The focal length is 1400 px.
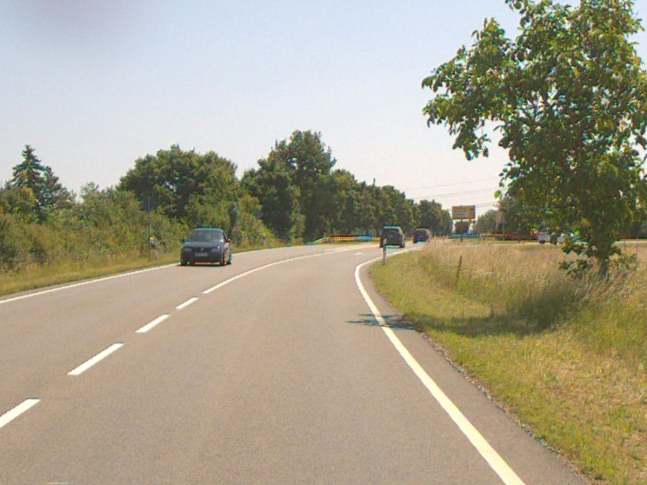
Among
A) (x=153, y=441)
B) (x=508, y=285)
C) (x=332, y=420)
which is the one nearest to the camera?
(x=153, y=441)

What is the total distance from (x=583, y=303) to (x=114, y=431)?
38.7 ft

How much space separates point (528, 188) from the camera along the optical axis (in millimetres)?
25734

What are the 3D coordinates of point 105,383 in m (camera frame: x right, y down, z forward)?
(-2.12, 1.31, 13.68)

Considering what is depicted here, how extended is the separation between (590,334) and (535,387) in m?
5.51

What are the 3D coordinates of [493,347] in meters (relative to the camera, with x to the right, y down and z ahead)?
(2.29, 1.34, 18.94)

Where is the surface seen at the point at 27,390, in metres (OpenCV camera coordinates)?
(-2.72, 1.30, 12.90)

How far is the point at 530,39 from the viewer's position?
77.7 ft

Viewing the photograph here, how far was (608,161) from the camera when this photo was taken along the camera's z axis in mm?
22319

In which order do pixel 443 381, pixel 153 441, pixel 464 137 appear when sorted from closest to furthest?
pixel 153 441, pixel 443 381, pixel 464 137

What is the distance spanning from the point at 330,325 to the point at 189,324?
2210 millimetres

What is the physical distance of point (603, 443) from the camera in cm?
1019

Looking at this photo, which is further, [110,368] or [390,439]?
[110,368]

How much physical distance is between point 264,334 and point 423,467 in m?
11.1

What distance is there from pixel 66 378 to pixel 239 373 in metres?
1.82

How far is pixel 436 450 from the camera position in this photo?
31.9 ft

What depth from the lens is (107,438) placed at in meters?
10.2

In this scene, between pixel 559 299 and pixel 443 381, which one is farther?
pixel 559 299

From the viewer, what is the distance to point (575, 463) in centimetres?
944

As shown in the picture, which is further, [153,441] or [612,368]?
[612,368]

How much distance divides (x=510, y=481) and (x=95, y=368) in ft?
24.3

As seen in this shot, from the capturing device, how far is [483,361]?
16.1m

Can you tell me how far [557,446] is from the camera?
10084 millimetres
